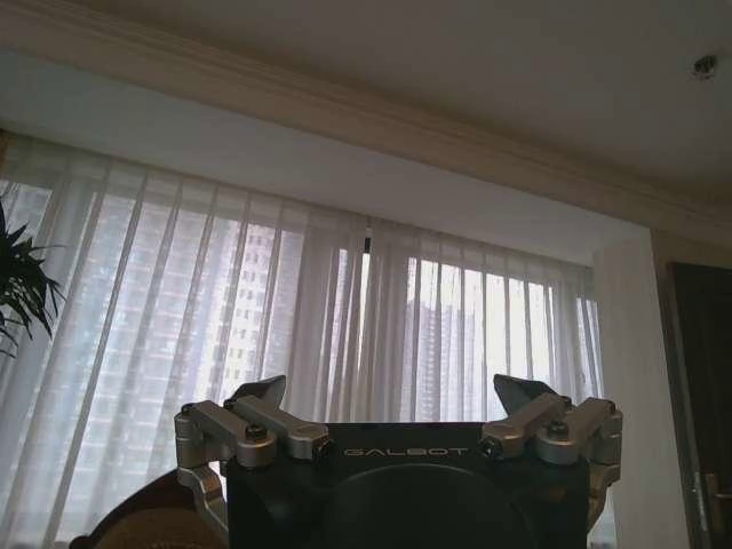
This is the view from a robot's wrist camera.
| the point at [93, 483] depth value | 207 cm |
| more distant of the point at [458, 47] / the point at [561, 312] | the point at [561, 312] |
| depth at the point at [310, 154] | 213 cm |
